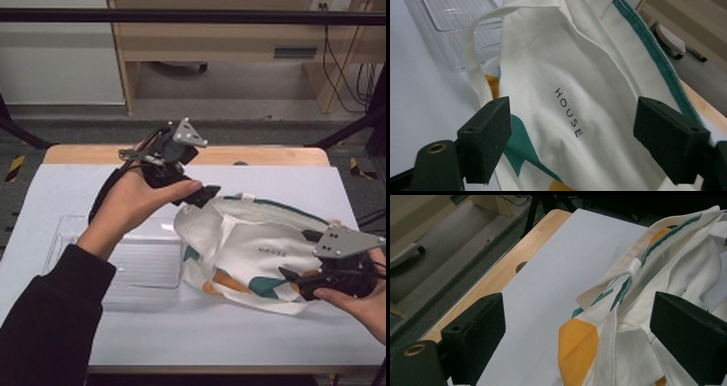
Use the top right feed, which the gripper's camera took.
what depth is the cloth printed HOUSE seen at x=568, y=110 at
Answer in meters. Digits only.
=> 0.171
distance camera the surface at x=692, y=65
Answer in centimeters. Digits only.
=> 168.0
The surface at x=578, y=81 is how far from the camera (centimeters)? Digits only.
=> 17.2
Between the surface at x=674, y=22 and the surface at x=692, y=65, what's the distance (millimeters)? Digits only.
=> 708
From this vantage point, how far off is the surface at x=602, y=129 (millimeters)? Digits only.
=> 152
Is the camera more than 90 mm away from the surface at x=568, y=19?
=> yep
